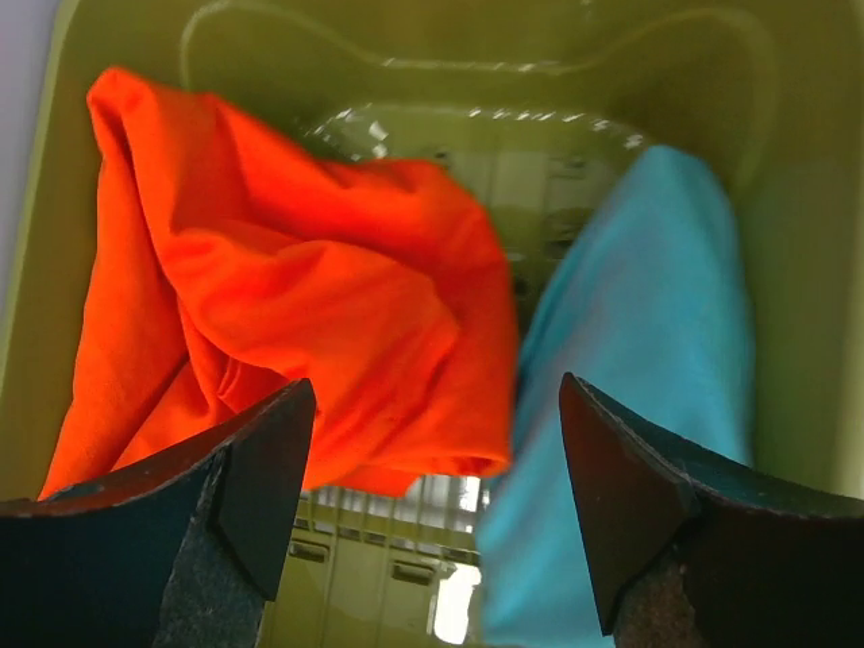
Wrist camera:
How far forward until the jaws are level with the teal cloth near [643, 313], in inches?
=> Approx. 1.9in.
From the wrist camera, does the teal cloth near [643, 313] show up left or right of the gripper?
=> I'm going with right.
